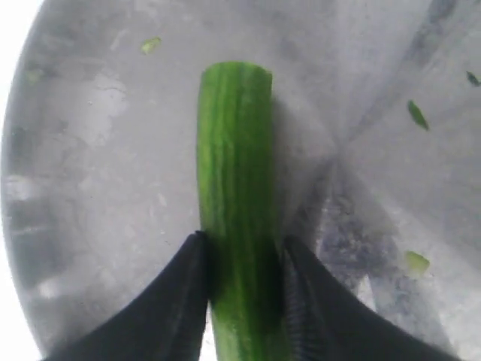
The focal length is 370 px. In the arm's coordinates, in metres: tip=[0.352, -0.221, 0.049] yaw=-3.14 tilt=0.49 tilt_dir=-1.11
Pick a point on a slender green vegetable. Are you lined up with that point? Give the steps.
Slender green vegetable: at (234, 195)
Where the gripper would land: (244, 262)
Offset right in the image: about 0.000 m
Offset up in the image: about 0.021 m
Image right, in the arm's axes = (cos(yaw), sin(yaw)) = (cos(-3.14), sin(-3.14)) = (-1.000, -0.002)
Image up, in the arm's axes = (-sin(yaw), cos(yaw)) = (0.002, -1.000)
Move = offset right * image right + offset up * image up = 0.000 * (-1.000, -0.002) + 0.021 * (0.002, -1.000) = (0.000, -0.021) m
New position = tip + move = (0.352, -0.221) + (0.000, -0.021) = (0.352, -0.242) m
Distance to move = sqrt(0.000^2 + (-0.021)^2) = 0.021 m
Lined up (within 0.02 m)? 0.021 >= 0.02, so no
